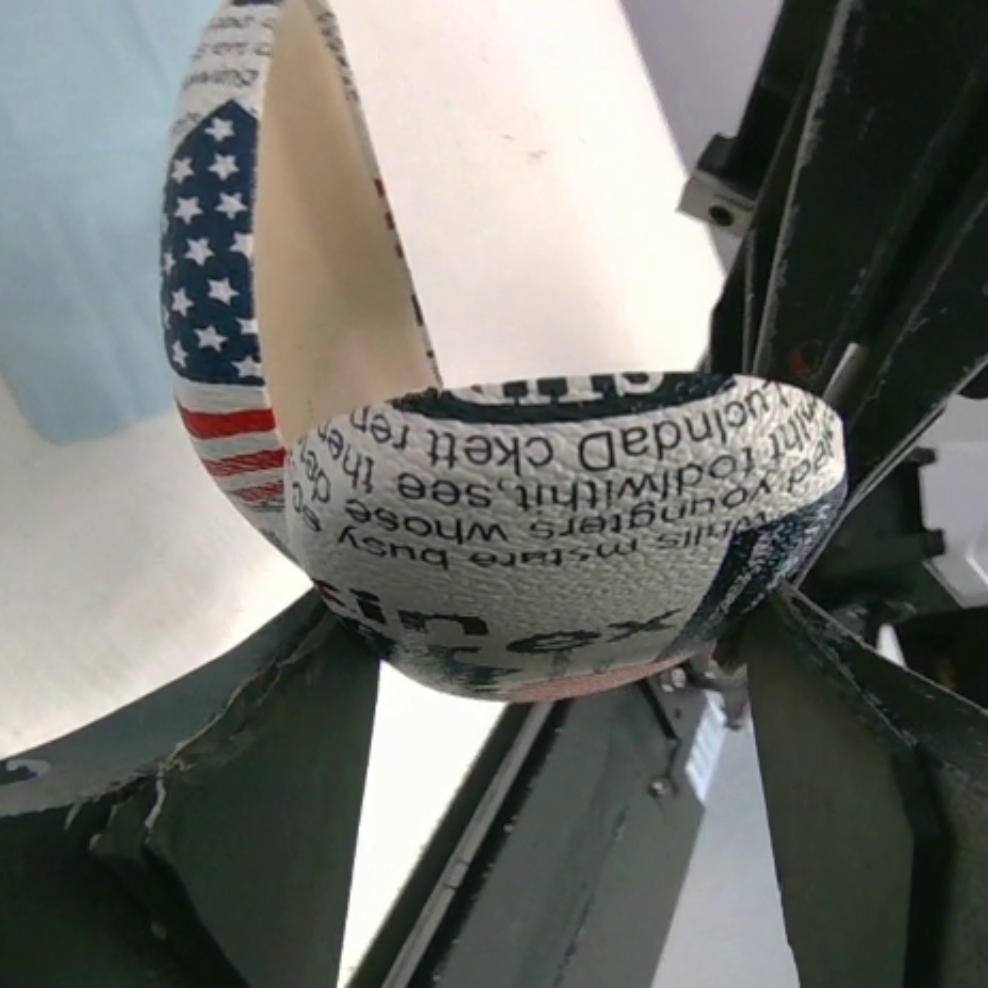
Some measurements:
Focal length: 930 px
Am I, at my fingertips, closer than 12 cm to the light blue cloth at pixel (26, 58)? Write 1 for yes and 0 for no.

0

